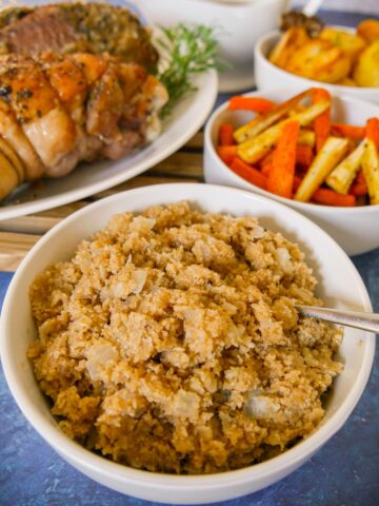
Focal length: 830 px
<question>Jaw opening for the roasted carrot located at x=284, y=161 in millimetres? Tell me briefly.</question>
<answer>It's about 14 mm across.</answer>
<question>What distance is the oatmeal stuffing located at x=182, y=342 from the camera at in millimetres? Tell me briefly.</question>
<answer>Somewhere near 400 mm.</answer>
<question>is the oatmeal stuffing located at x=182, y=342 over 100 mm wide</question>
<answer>Yes.</answer>
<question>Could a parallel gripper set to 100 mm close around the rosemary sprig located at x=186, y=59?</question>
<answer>Yes.</answer>
